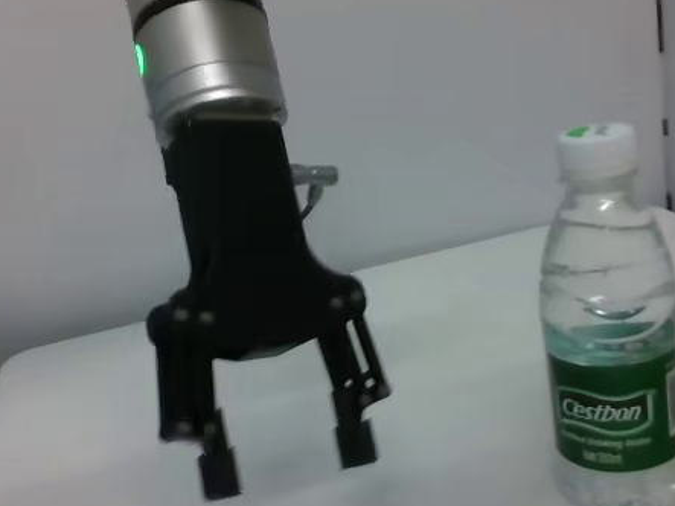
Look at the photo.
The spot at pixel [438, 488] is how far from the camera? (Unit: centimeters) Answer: Maybe 47.3 cm.
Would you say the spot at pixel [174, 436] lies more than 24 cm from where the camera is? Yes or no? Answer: yes
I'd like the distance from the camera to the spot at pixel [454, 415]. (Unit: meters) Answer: Somewhere near 0.543 m.
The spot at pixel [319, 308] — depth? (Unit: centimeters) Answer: I'd estimate 35.1 cm.
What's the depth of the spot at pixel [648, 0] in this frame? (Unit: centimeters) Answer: Close to 82.2 cm.
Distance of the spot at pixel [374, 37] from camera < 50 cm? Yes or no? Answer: no
